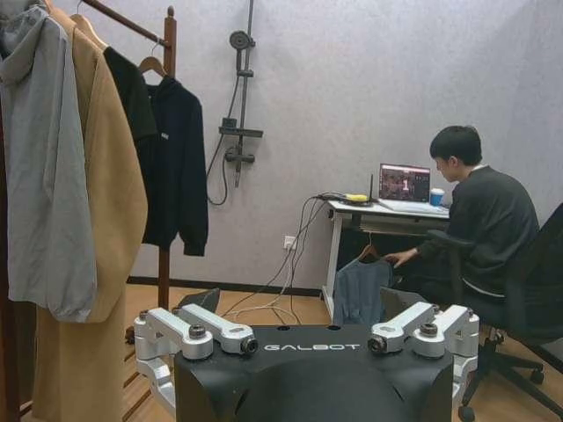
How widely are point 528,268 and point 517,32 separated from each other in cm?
183.2

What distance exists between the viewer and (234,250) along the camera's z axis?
2.435 meters

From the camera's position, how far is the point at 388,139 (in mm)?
2342

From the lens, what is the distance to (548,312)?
52.08 inches

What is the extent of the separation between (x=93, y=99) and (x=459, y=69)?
7.709 feet

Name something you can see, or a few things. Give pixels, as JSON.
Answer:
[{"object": "garment", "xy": [359, 290]}]

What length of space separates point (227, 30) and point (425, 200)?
5.445ft

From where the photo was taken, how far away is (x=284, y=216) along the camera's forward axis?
2407 millimetres

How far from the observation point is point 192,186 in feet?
3.941

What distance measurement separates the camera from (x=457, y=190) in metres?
1.537

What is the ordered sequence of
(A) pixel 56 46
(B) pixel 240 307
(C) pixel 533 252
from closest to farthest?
(A) pixel 56 46 < (C) pixel 533 252 < (B) pixel 240 307

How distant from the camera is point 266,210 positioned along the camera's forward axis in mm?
2394

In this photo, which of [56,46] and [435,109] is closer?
[56,46]

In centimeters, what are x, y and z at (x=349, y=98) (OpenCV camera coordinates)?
(43.7, -77.1, 228.1)

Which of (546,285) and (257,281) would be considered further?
(257,281)

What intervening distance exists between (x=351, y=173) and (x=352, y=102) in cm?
47.0

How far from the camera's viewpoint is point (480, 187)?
1.455 meters

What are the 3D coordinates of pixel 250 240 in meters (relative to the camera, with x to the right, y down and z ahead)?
(-0.231, 0.173, 2.428)
